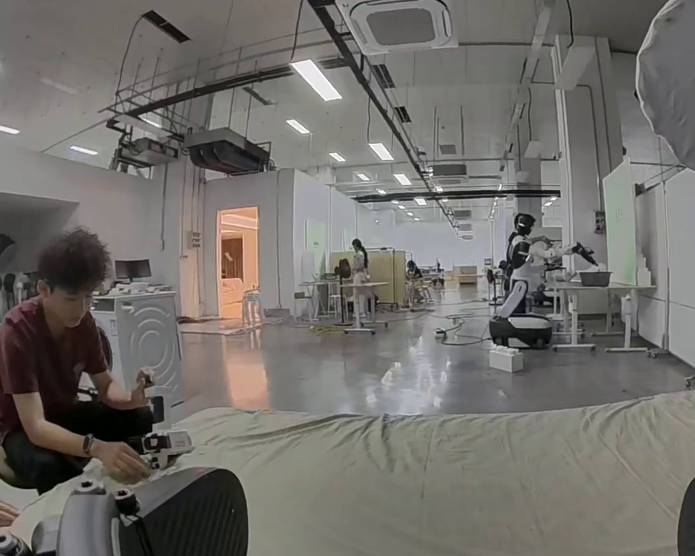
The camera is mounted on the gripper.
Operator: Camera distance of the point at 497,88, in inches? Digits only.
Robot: 275.2
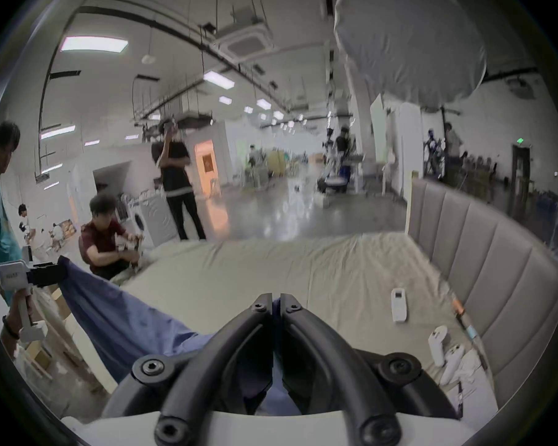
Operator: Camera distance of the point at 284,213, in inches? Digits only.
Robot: 126.0
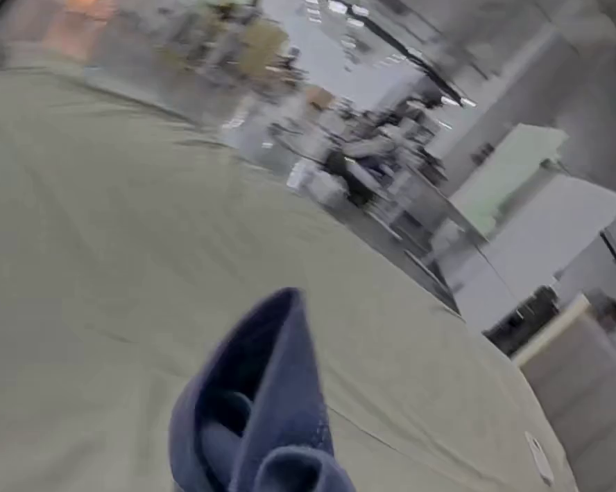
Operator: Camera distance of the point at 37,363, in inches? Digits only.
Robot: 9.6
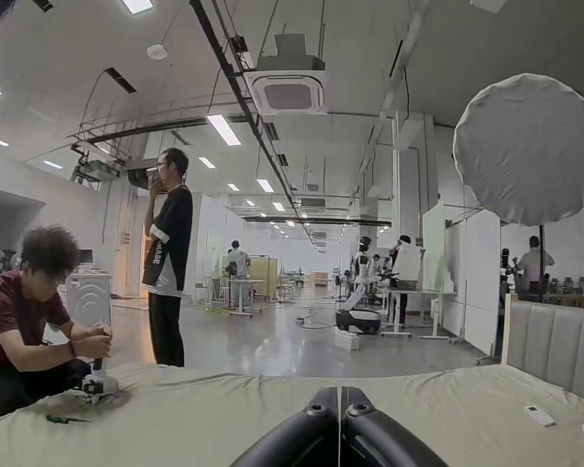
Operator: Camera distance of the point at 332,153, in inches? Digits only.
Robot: 334.8
